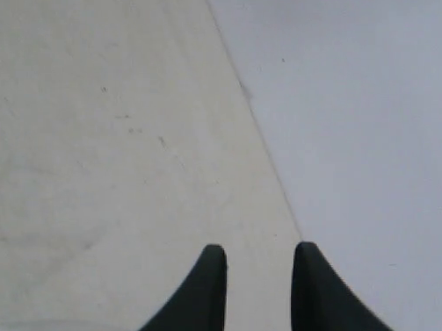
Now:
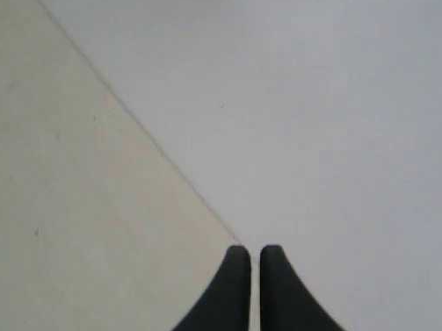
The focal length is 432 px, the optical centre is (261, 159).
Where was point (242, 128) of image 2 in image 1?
[408, 288]
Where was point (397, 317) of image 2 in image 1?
out of view
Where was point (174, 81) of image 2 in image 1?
[358, 226]
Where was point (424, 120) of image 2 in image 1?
out of view
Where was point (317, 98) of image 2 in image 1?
out of view
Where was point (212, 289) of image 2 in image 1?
on the gripper
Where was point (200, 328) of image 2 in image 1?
on the gripper
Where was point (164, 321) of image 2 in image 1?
out of view
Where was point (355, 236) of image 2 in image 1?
out of view
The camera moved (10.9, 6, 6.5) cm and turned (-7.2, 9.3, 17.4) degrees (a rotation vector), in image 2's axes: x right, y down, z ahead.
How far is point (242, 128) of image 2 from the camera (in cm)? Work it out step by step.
In image 1: (408, 288)
Lens distortion: small
Without the rotation = (408, 288) rotated by (7.2, -9.3, -17.4) degrees = (353, 191)
Disparity in x = 353 - 242 = 111 px
Pixels from centre = 353 - 261 = 92 px
Depth = (focal length * move right - pixels from centre * move ahead) / disparity = (432 * 10.9 - 92 * 6.5) / 111 = (4708.8 - 598) / 111 = 4110.8 / 111 = 37.0 cm
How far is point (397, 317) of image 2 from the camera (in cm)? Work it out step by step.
In image 1: out of view, so can't triangulate
Depth by eye: about 44.2 cm
